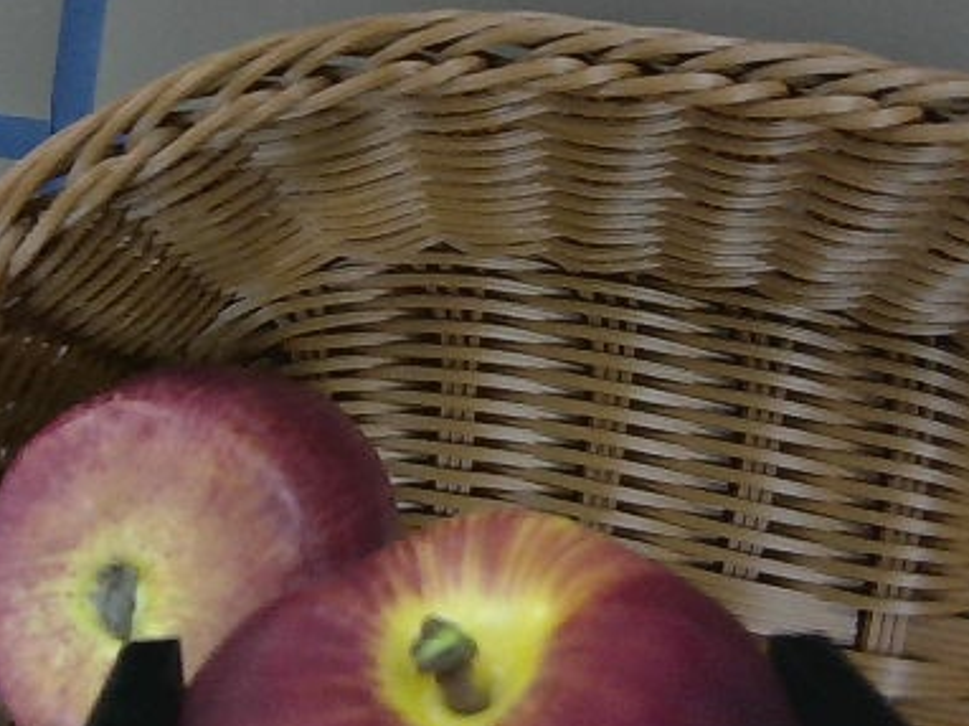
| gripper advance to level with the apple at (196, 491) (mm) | 35 |
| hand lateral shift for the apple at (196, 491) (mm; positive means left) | 44 |
